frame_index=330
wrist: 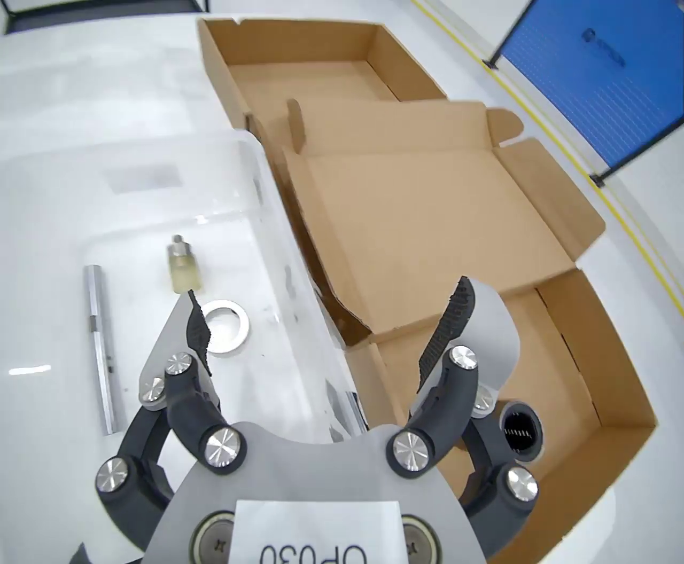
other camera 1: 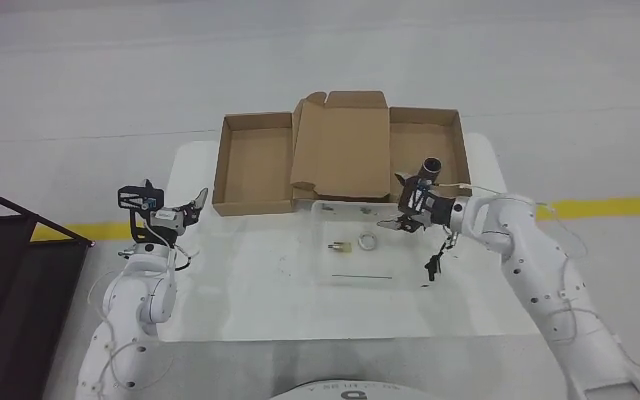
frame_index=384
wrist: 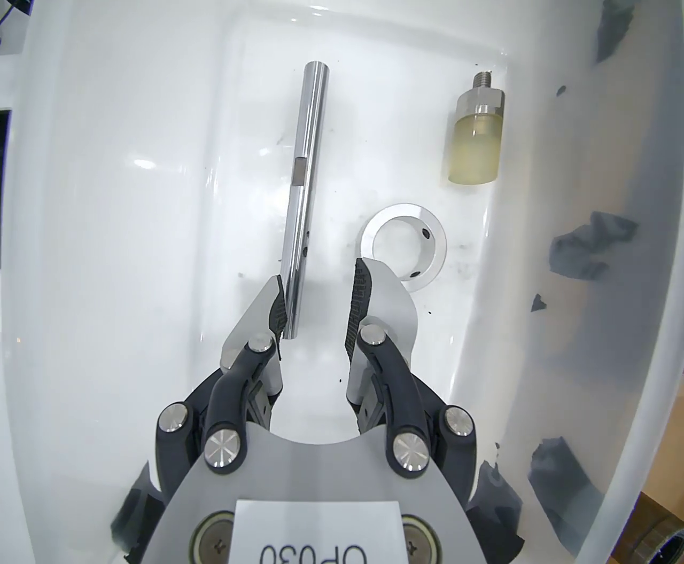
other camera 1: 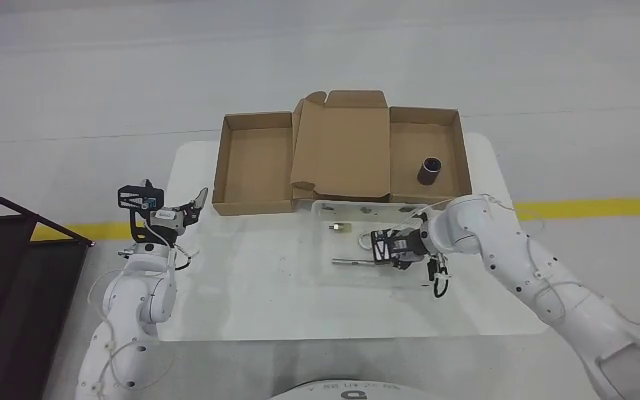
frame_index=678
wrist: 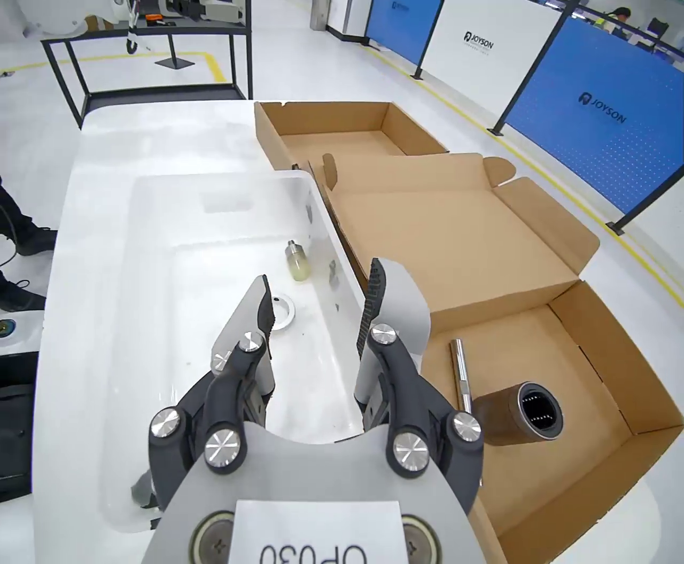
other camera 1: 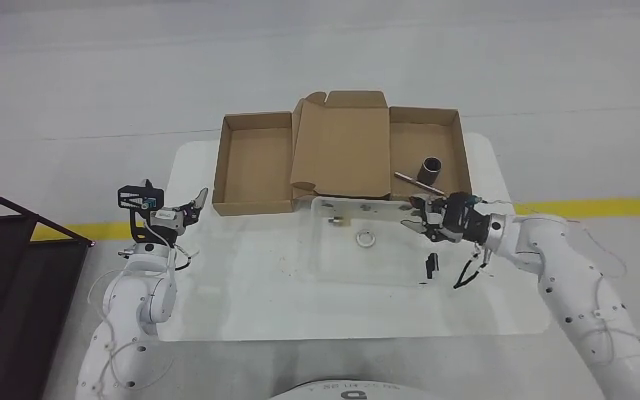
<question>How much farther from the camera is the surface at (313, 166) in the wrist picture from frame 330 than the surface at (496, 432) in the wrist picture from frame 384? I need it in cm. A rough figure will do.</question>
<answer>15 centimeters</answer>
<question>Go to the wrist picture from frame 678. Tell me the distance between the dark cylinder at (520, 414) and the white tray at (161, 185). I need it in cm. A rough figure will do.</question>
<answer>approx. 42 centimeters</answer>
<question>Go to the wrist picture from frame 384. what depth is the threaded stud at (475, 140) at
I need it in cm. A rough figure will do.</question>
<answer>approx. 14 centimeters</answer>
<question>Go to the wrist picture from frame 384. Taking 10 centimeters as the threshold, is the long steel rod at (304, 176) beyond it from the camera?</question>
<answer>yes</answer>
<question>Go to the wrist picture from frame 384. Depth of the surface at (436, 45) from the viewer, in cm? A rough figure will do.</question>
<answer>approx. 14 centimeters</answer>
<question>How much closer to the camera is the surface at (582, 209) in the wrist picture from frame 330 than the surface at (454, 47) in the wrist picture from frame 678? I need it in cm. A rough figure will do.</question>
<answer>231 centimeters</answer>
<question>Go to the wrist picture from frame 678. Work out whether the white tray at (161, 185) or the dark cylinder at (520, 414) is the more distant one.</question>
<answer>the white tray</answer>
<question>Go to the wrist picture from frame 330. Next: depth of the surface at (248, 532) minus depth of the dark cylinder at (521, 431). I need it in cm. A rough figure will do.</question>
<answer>approx. -17 centimeters</answer>
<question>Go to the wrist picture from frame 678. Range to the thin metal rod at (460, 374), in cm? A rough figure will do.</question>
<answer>approx. 29 centimeters</answer>
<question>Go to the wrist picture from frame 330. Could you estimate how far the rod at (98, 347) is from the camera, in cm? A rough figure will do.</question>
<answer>approx. 22 centimeters</answer>
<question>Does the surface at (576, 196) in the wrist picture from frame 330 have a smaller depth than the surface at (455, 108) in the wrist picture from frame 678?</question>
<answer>yes</answer>
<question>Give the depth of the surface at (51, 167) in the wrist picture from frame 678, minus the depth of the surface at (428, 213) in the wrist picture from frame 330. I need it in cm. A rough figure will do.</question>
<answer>98 centimeters</answer>
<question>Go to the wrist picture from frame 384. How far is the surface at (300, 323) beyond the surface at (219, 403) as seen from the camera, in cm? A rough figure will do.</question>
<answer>approx. 9 centimeters</answer>
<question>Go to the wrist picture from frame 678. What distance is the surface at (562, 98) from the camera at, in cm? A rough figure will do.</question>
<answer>approx. 207 centimeters</answer>
